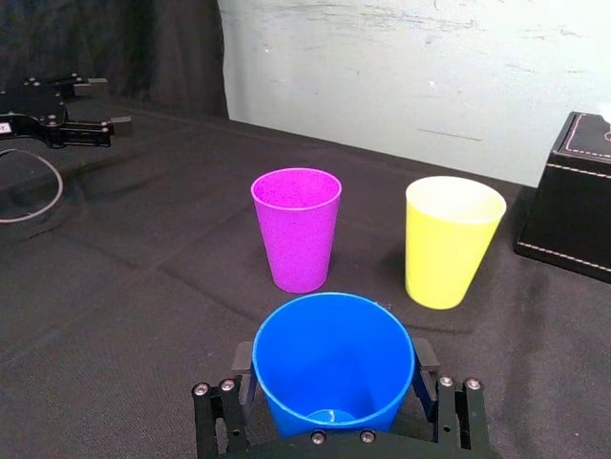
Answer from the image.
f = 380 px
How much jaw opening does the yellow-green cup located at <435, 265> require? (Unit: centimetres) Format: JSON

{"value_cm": 5.3}

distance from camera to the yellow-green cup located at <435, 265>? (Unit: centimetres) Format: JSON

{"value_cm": 25.2}

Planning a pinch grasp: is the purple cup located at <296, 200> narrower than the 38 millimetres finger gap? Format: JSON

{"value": false}

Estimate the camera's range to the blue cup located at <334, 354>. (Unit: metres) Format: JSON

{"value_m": 0.185}

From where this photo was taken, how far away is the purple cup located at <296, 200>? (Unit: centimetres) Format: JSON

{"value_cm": 30.3}

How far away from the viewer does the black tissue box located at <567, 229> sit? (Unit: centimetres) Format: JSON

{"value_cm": 29.6}

